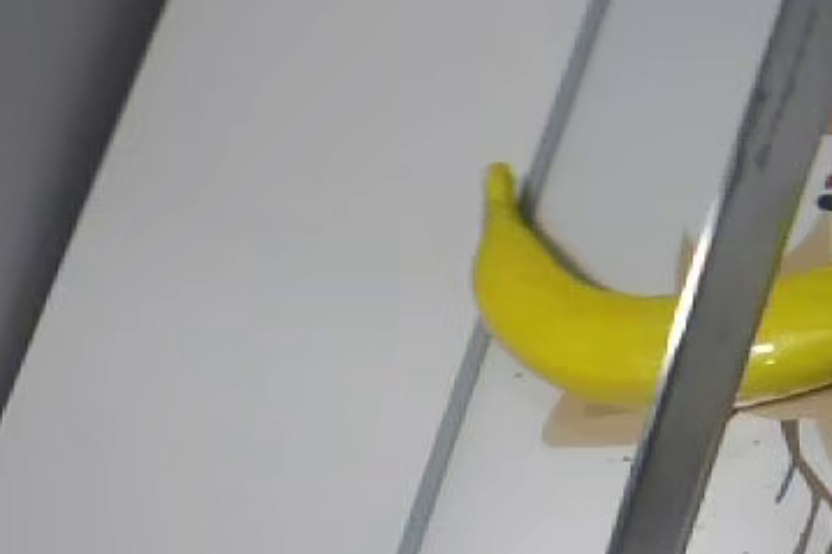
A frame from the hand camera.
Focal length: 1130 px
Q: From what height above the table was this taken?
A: approximately 35.4 cm
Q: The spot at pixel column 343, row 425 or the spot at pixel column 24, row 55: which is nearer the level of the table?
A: the spot at pixel column 343, row 425
